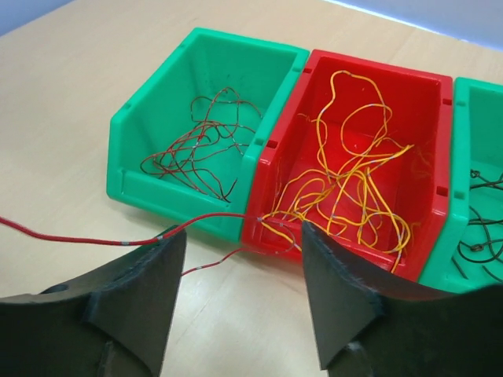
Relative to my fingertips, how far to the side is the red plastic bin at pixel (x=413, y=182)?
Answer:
Seen from the wrist camera, the red plastic bin at pixel (x=413, y=182) is offset from the fingertips by 0.129 meters to the right.
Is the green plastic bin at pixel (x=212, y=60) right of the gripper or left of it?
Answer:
Compared with the jaws, the green plastic bin at pixel (x=212, y=60) is off to the left.
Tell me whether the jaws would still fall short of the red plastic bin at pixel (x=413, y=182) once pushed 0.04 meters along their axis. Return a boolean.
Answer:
True
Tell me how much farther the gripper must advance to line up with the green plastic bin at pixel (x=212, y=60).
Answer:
Along where the gripper points, the separation between its tips and the green plastic bin at pixel (x=212, y=60) is 0.226 meters.
